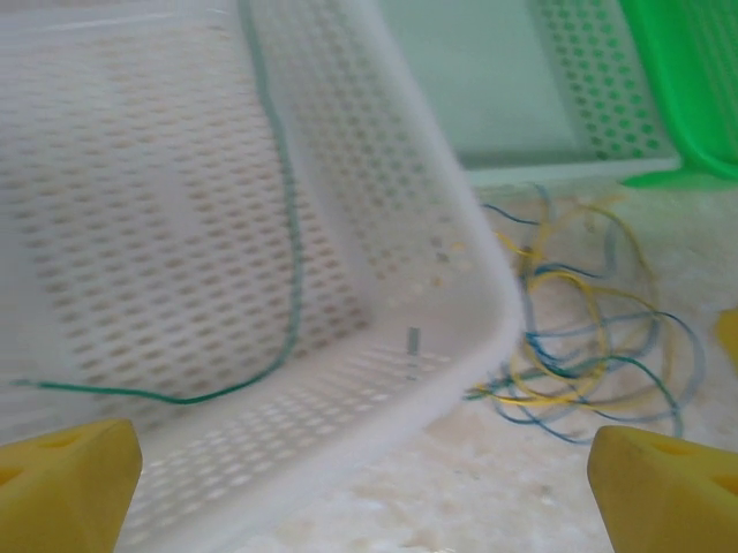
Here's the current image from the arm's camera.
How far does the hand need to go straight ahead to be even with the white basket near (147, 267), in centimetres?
Approximately 18.5 centimetres
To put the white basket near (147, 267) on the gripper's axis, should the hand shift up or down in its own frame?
Down
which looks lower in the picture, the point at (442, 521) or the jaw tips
The point at (442, 521)
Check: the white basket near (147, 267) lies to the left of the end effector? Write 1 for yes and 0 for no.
1
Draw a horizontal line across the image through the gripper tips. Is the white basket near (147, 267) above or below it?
Above
